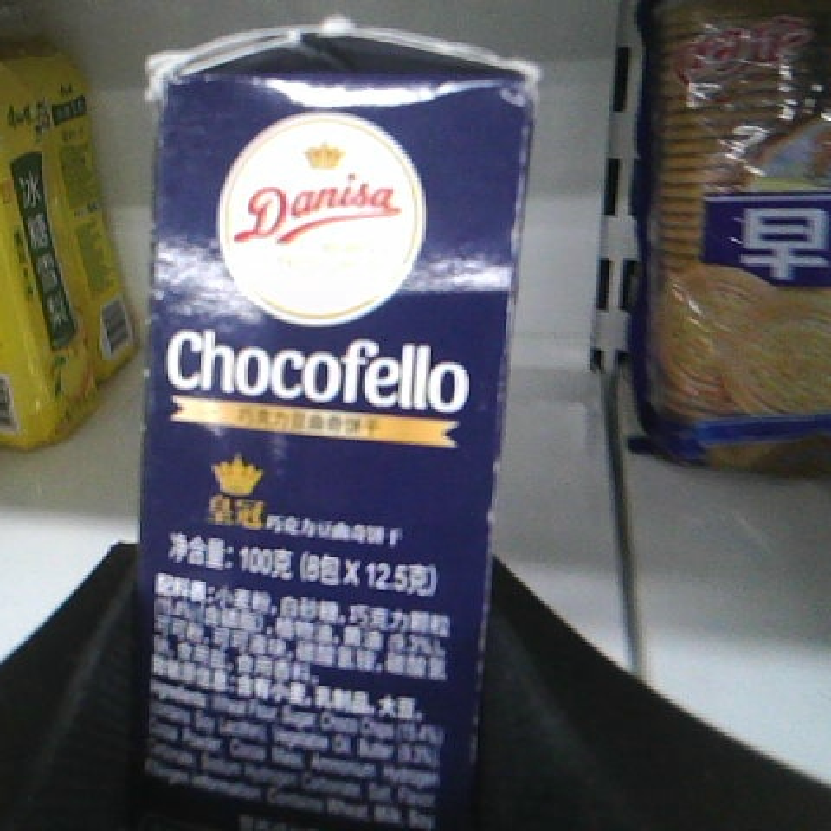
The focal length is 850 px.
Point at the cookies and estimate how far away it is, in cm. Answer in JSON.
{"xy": [317, 450], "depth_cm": 9.2}
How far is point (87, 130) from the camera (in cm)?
44.6
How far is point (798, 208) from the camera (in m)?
0.310
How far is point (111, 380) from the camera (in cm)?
47.8
